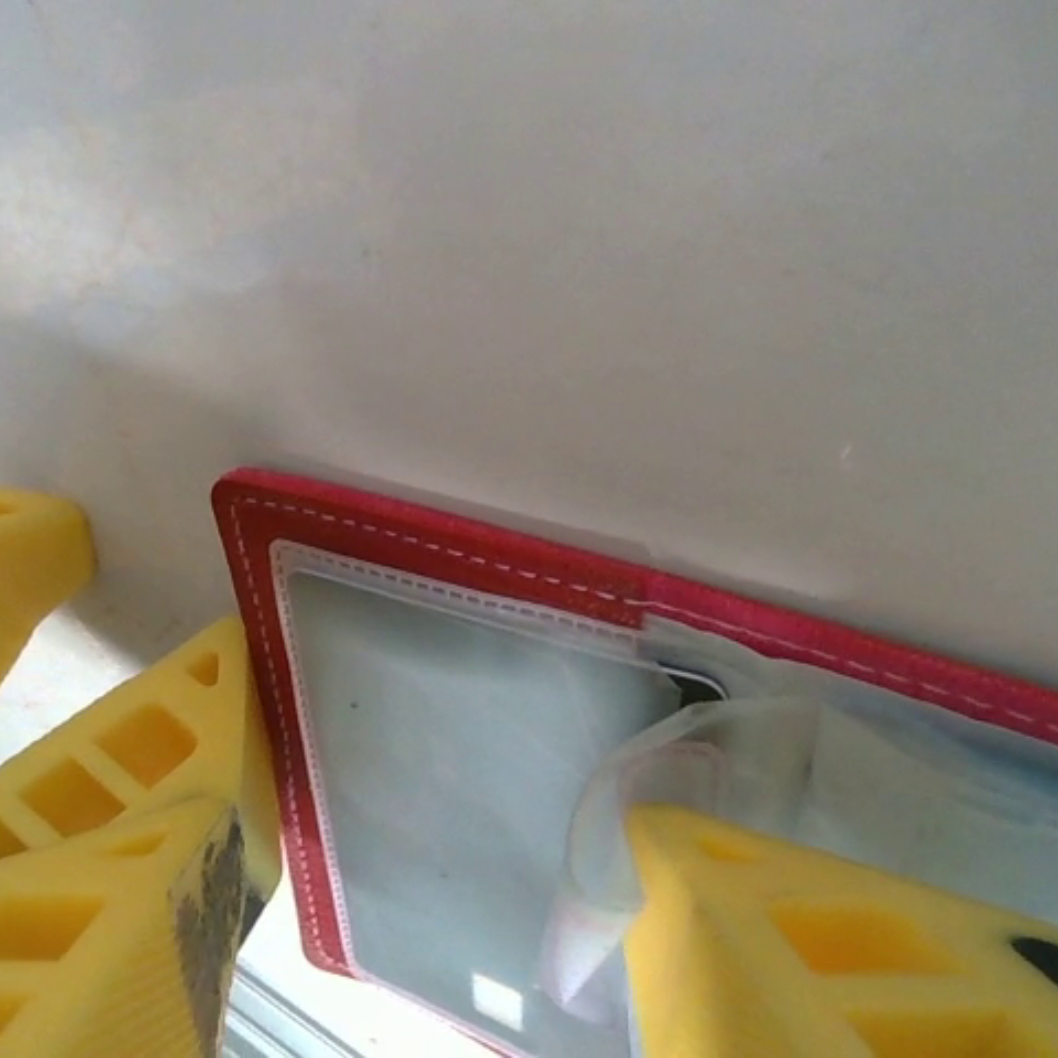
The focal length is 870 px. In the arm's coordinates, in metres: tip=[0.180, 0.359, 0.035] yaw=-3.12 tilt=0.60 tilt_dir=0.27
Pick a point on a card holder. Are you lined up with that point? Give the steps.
Card holder: pixel (477, 684)
Where the gripper would land, going straight down: (501, 744)
Offset right in the picture ≈ -0.004 m
Offset up in the picture ≈ 0.008 m
Picture right, in the arm's axes = (cos(yaw), sin(yaw)) = (cos(-3.12), sin(-3.12)) = (-1.000, -0.022)
Picture up, in the arm's axes = (-sin(yaw), cos(yaw)) = (0.022, -1.000)
Move = offset right × picture right + offset up × picture up = -0.004 × (-1.000, -0.022) + 0.008 × (0.022, -1.000) = (0.004, -0.008) m
New position = tip + move = (0.180, 0.359) + (0.004, -0.008) = (0.184, 0.351) m
Distance to move = √(0.004² + (-0.008)²) = 0.009 m
Lined up (within 0.02 m)? 0.009 < 0.02, so yes
